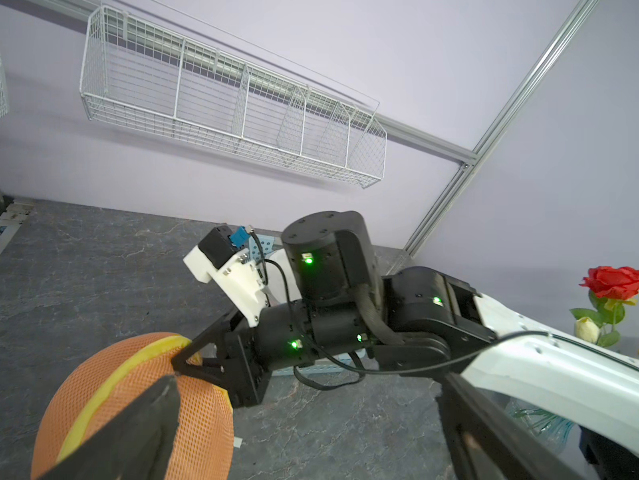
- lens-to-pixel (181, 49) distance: 0.488 meters
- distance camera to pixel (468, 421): 0.082 meters
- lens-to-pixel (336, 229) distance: 0.197 meters
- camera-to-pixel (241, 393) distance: 0.237 meters
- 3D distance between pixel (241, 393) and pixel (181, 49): 0.558 meters
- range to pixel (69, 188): 0.577 meters
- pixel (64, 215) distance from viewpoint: 0.550 meters
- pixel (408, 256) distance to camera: 1.065 meters
